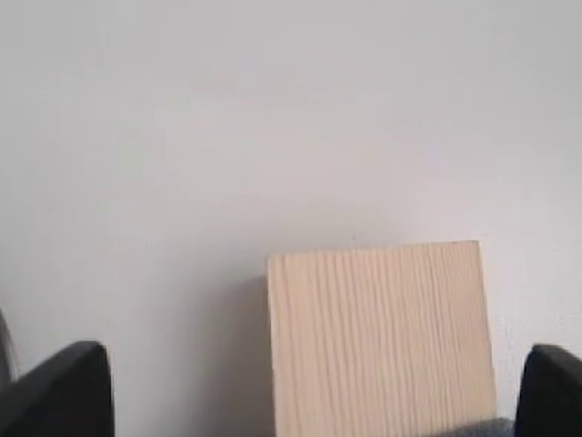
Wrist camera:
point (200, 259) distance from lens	34.6cm
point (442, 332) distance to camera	26.5cm
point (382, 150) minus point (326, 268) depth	9.5cm
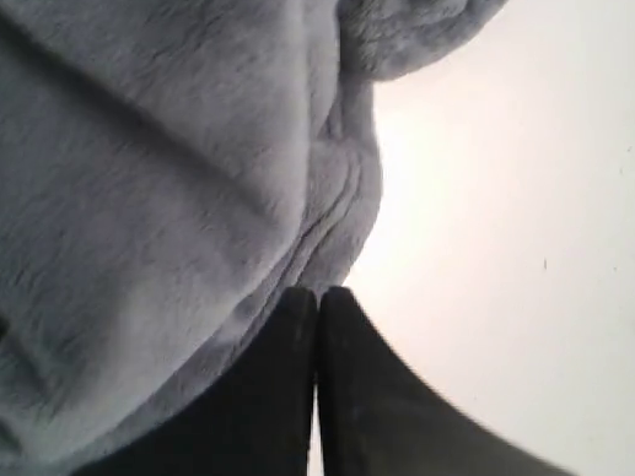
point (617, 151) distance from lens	33.5cm
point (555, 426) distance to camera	33.0cm
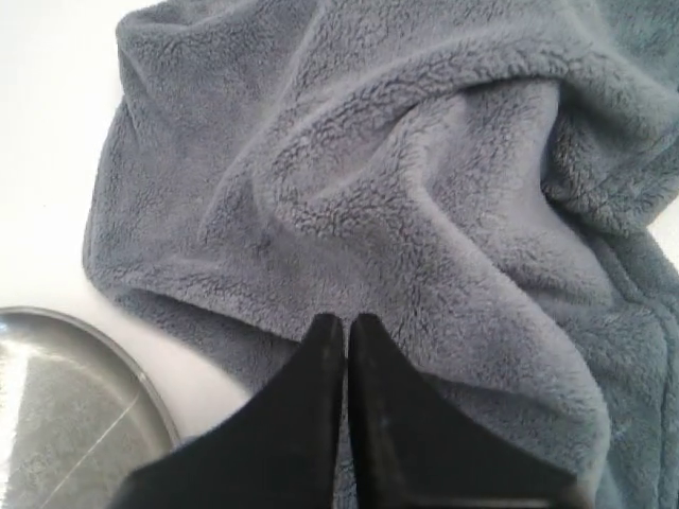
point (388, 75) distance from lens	16.9cm
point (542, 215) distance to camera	18.8cm
